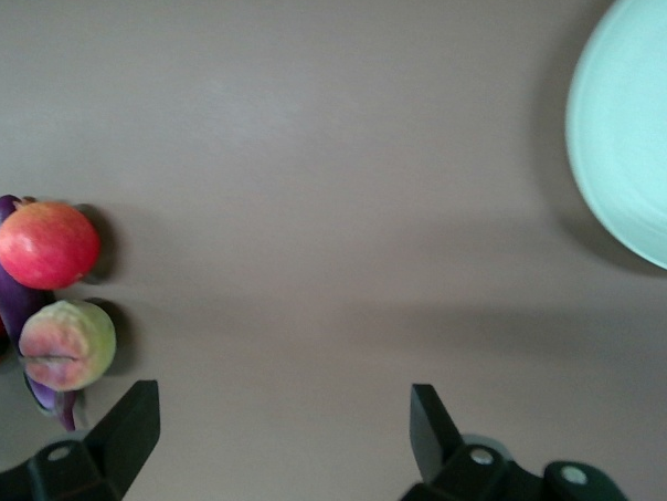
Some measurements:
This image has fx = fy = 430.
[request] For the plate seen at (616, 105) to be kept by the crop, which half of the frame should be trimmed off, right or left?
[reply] left
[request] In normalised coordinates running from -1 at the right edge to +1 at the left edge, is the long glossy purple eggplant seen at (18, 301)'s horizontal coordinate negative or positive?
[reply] positive
